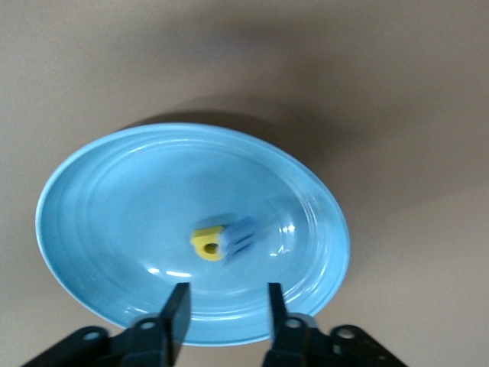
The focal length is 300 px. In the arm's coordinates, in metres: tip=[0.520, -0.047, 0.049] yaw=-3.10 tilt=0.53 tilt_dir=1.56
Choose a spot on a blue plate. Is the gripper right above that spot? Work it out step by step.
Blue plate: pixel (137, 222)
Where the gripper would land: (232, 238)
Gap right in the picture ≈ -0.064 m
Gap up in the picture ≈ 0.013 m
Picture right, in the arm's axes = (cos(yaw), sin(yaw)) = (cos(-3.10), sin(-3.10)) = (-0.999, -0.042)
Picture up, in the arm's axes = (-sin(yaw), cos(yaw)) = (0.042, -0.999)
Move = gap right × picture right + gap up × picture up = -0.064 × (-0.999, -0.042) + 0.013 × (0.042, -0.999) = (0.064, -0.010) m
Goal = tip + move = (0.520, -0.047) + (0.064, -0.010) = (0.584, -0.057) m
Distance to move = √(0.064² + (-0.010)²) = 0.065 m
Lined up (within 0.02 m)? 0.065 ≥ 0.02, so no
